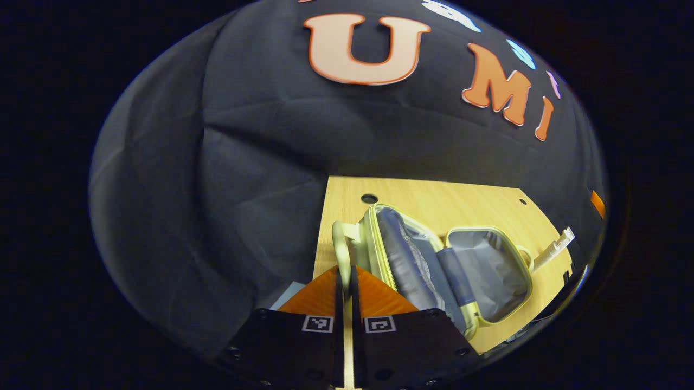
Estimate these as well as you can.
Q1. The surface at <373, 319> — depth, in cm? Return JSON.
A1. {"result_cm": 6.3}

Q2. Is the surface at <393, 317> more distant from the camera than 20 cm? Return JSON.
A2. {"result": false}

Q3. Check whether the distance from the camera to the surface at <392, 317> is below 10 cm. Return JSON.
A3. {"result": true}

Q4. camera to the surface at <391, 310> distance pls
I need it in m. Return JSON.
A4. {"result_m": 0.072}

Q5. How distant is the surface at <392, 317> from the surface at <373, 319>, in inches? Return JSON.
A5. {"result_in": 0.4}

